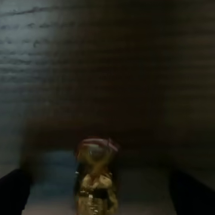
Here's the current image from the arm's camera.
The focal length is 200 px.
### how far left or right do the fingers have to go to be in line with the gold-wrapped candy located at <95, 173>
Left: 3 mm.

